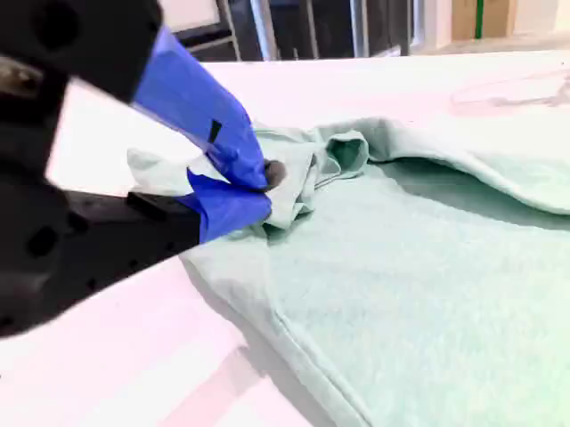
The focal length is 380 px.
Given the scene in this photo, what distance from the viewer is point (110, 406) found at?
0.126 m

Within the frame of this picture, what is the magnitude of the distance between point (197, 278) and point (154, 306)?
21 mm

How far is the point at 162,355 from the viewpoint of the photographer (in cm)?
14.1

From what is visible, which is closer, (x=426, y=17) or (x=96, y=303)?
(x=96, y=303)

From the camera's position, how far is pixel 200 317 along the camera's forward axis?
0.155 metres

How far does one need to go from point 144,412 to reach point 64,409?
29 millimetres

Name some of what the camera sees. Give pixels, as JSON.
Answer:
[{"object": "bunched cloth", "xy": [303, 177]}]

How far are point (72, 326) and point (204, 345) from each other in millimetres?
64

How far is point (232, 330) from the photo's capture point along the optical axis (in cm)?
14.5

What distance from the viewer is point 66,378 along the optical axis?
13.9 cm

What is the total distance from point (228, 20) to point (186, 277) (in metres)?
2.030

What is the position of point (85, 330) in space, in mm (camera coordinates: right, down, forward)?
(-89, 56, 160)

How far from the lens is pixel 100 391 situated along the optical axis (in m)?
0.132

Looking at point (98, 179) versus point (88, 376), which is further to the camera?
point (98, 179)

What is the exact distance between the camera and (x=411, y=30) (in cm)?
210.1

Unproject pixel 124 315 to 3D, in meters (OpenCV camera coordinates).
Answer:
(-0.076, 0.051, 0.164)

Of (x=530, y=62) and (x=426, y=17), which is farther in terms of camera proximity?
(x=426, y=17)

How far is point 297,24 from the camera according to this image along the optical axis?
1941mm
